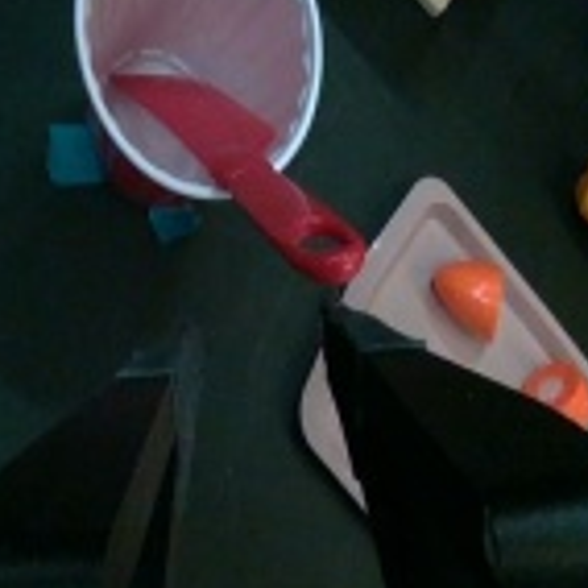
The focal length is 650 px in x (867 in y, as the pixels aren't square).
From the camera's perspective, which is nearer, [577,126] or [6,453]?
[6,453]

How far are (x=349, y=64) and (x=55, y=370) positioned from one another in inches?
8.45

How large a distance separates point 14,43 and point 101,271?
0.099 metres

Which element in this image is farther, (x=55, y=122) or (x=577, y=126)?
(x=577, y=126)

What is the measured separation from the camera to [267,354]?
35.7cm

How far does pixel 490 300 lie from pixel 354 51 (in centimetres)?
13.6

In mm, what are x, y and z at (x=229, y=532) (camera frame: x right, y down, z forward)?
(-34, 93, 342)

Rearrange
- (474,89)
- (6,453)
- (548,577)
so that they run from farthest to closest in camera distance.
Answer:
1. (474,89)
2. (6,453)
3. (548,577)

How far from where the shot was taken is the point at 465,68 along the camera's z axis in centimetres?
42.2

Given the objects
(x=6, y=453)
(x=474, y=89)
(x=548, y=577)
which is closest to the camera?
(x=548, y=577)

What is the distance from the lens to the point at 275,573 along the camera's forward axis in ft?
1.146

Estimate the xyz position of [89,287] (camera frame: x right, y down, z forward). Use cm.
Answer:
(-10.5, -0.2, 32.5)

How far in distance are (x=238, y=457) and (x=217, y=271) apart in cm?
7.5

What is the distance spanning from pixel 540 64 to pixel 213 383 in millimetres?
279

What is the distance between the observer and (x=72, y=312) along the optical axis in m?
0.321

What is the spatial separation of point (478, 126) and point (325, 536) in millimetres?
216

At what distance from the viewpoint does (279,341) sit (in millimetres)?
360

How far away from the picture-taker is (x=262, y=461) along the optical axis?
351mm

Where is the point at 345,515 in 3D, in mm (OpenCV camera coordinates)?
(28, 91, 366)

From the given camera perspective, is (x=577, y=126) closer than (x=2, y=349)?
No

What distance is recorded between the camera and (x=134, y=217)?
33.7 centimetres

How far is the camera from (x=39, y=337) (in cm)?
31.5

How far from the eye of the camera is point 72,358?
320mm
